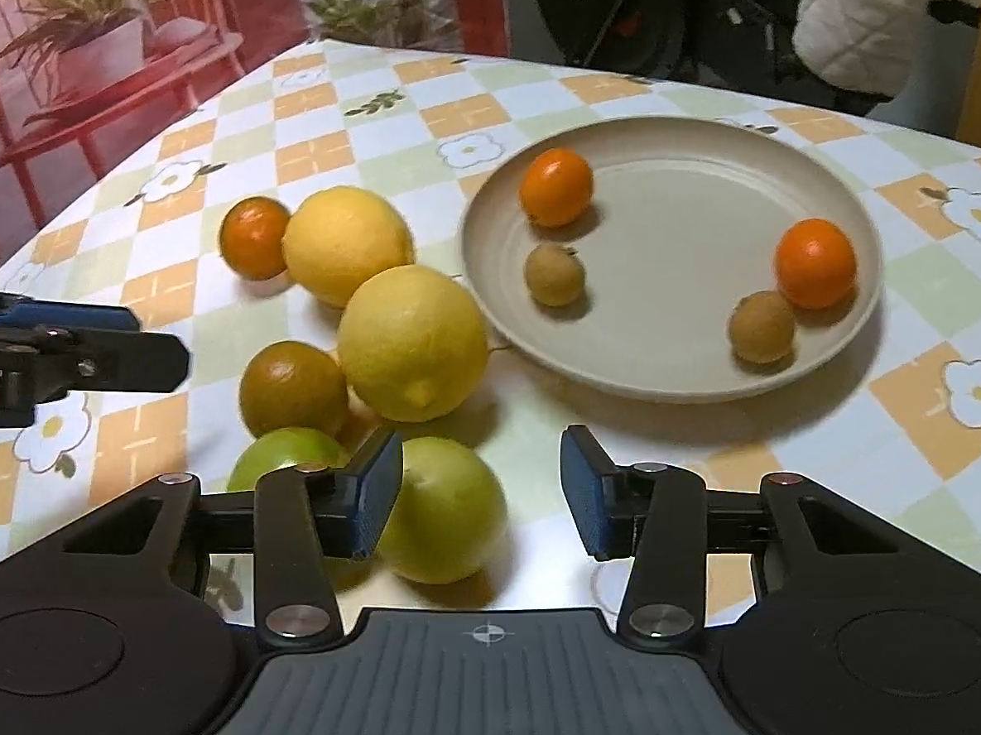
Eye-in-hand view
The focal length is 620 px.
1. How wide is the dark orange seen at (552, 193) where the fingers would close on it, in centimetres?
Approximately 3.5 cm
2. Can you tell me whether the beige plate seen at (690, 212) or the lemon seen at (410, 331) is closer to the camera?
The lemon
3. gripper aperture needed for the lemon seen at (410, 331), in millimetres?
Approximately 56 mm
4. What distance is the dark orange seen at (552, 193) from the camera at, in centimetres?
Approximately 29.0 cm
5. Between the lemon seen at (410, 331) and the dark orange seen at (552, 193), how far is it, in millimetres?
Approximately 116 mm
